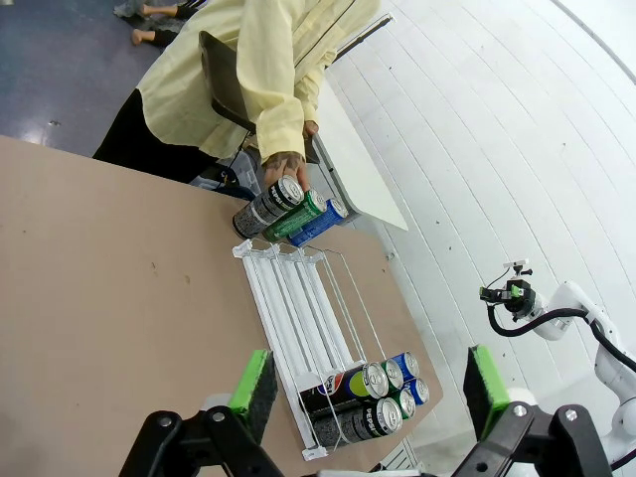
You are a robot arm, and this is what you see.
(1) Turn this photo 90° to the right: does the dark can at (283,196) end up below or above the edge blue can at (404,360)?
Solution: Above
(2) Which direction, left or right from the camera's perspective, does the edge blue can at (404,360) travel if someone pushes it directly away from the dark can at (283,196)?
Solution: Right
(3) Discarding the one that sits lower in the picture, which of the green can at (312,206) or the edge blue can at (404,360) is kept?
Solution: The green can
